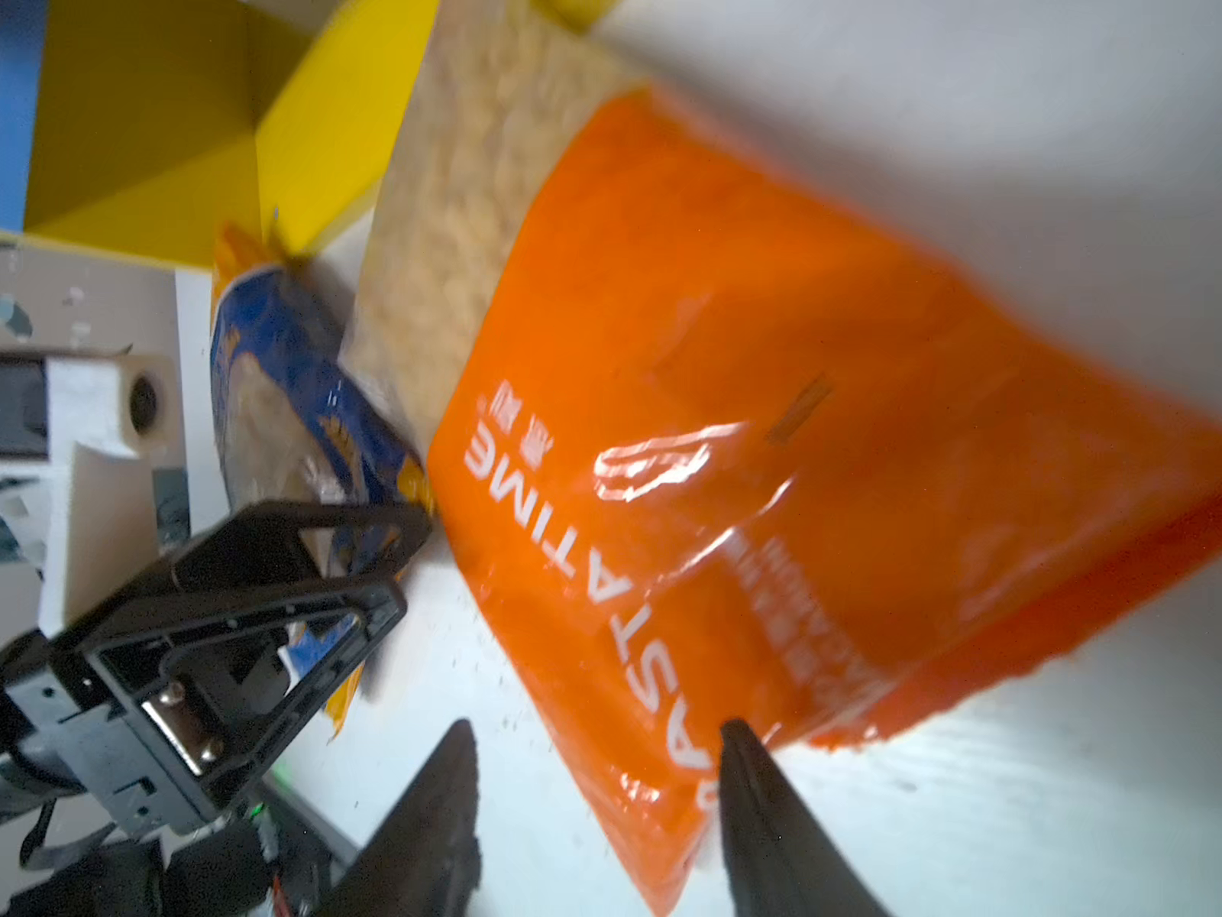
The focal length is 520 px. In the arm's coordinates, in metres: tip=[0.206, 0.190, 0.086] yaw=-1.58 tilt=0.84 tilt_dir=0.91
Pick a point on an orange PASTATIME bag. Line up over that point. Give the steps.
Orange PASTATIME bag: pixel (742, 475)
Where the gripper would land: (689, 683)
Gap right in the image: about 0.015 m
Gap up in the image: about 0.046 m
Image right, in the arm's axes = (cos(yaw), sin(yaw)) = (cos(-1.58), sin(-1.58)) = (-0.009, -1.000)
Image up, in the arm's axes = (-sin(yaw), cos(yaw)) = (1.000, -0.009)
Move = gap right * image right + gap up * image up = 0.015 * (-0.009, -1.000) + 0.046 * (1.000, -0.009) = (0.046, -0.015) m
New position = tip + move = (0.206, 0.190) + (0.046, -0.015) = (0.252, 0.175) m
Length of the move = sqrt(0.046^2 + (-0.015)^2) = 0.048 m
Lined up before moving (within 0.02 m)? 0.048 >= 0.02, so no
